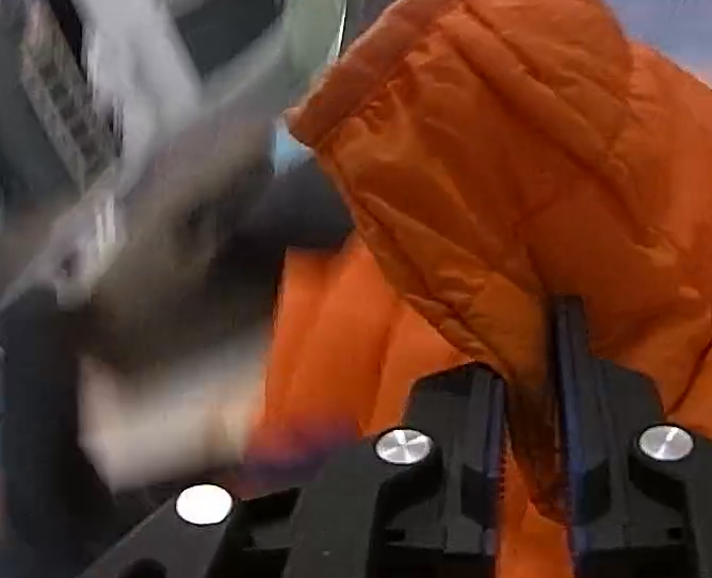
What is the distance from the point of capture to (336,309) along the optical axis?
1.257ft

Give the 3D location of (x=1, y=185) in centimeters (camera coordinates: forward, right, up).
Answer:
(383.0, -237.5, 51.7)

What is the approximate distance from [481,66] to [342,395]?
0.270 metres

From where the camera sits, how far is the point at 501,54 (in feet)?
0.380

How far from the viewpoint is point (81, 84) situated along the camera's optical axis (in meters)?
3.463

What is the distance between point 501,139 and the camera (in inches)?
4.78

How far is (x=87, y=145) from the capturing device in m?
3.619

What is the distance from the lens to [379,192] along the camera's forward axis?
119 millimetres

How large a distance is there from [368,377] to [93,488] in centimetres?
18.3

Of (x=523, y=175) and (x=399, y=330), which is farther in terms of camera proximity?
(x=399, y=330)

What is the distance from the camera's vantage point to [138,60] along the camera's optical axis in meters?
3.144

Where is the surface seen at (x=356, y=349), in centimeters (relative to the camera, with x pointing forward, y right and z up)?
(36.8, 0.0, -3.4)

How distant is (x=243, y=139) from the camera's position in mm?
696

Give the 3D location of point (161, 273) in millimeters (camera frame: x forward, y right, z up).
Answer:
(557, -171, 8)

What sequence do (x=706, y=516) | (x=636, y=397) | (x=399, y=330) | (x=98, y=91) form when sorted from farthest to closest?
(x=98, y=91), (x=399, y=330), (x=636, y=397), (x=706, y=516)

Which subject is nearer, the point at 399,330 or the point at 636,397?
the point at 636,397

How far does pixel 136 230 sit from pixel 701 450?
0.565m

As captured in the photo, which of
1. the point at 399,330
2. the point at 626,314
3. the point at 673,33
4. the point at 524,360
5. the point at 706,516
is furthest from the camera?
the point at 673,33

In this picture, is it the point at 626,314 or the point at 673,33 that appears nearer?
the point at 626,314

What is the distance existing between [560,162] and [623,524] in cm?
7.6

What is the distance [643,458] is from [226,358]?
1.755 ft

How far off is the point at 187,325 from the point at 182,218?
97 mm

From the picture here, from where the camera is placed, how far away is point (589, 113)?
0.123 meters
